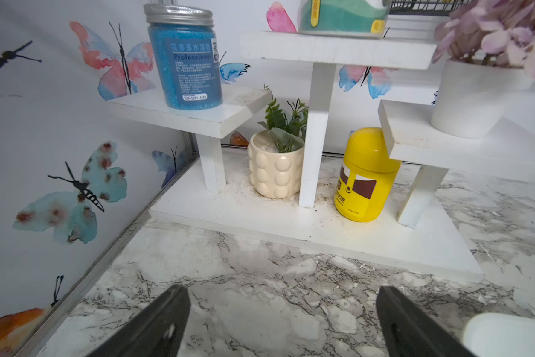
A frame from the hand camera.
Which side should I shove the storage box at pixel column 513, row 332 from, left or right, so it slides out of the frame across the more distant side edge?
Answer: Right
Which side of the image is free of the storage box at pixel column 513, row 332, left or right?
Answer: Left
